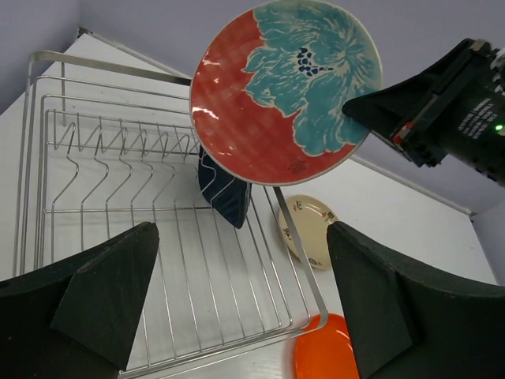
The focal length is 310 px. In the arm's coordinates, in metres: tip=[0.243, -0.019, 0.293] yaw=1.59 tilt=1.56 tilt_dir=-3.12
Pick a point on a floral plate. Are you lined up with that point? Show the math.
Floral plate: at (276, 78)
Going straight down, the gripper lands at: (144, 345)
Gap right in the image ≈ 0.051 m
Gap up in the image ≈ 0.226 m
Image right, in the arm's axes = (cos(yaw), sin(yaw)) = (cos(1.59), sin(1.59)) = (-0.019, 1.000)
Image up, in the arm's axes = (-sin(yaw), cos(yaw)) = (-1.000, -0.019)
Move = gap right * image right + gap up * image up = 0.051 * (-0.019, 1.000) + 0.226 * (-1.000, -0.019) = (-0.227, 0.047) m
Goal = tip + move = (0.243, -0.019) + (-0.227, 0.047) = (0.016, 0.028) m
Distance to move = sqrt((-0.227)^2 + 0.047^2) = 0.232 m
Lined up (within 0.02 m)? 0.232 >= 0.02, so no
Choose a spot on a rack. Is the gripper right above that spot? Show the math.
Rack: at (109, 159)
Going straight down, the gripper lands at: (144, 345)
Gap right in the image ≈ -0.104 m
Gap up in the image ≈ 0.247 m
Image right, in the arm's axes = (cos(yaw), sin(yaw)) = (cos(1.59), sin(1.59)) = (-0.019, 1.000)
Image up, in the arm's axes = (-sin(yaw), cos(yaw)) = (-1.000, -0.019)
Move = gap right * image right + gap up * image up = -0.104 * (-0.019, 1.000) + 0.247 * (-1.000, -0.019) = (-0.245, -0.109) m
Goal = tip + move = (0.243, -0.019) + (-0.245, -0.109) = (-0.002, -0.128) m
Distance to move = sqrt((-0.245)^2 + (-0.109)^2) = 0.268 m
Lined up (within 0.02 m)? 0.268 >= 0.02, so no
